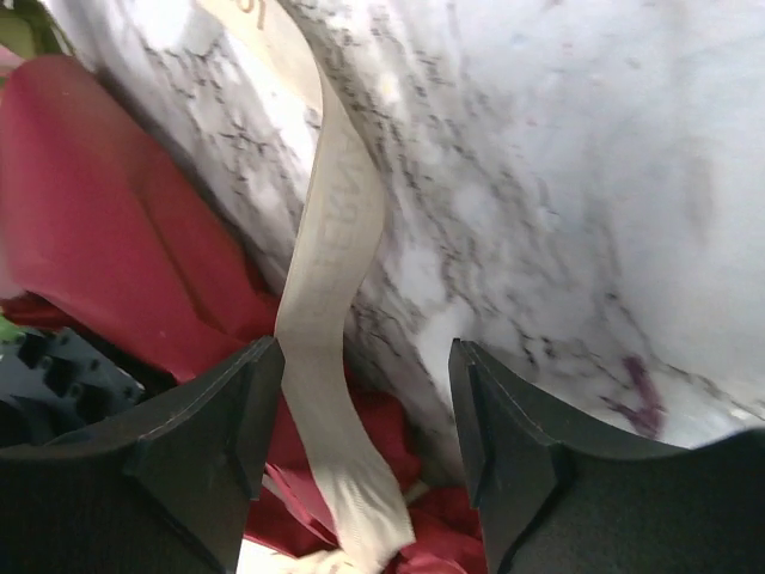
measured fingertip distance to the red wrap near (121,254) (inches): 3.2
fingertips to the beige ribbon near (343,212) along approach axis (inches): 1.1
